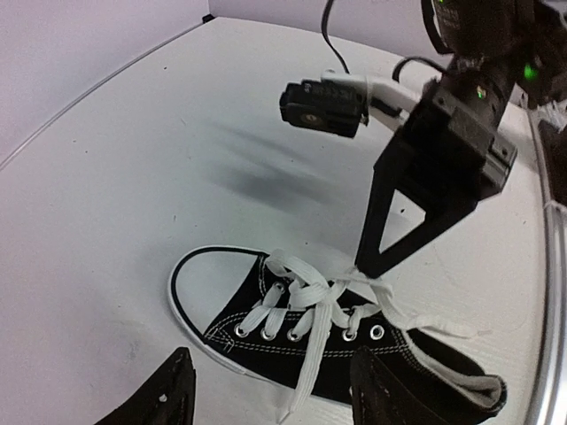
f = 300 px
Q: Could you estimate how much farther point (259, 29) is from the camera than point (98, 99) in centimeters? Round it. Leave out the unit.
A: 14
Q: How far does the camera sit from point (493, 365) in centimeters? Round it. Leave out the unit.
A: 18
Q: Between point (270, 351) and point (218, 42), which is further from where the shot was taken?
A: point (218, 42)
Q: point (484, 350) further from lens than point (217, 85)
(yes/no)
A: No.
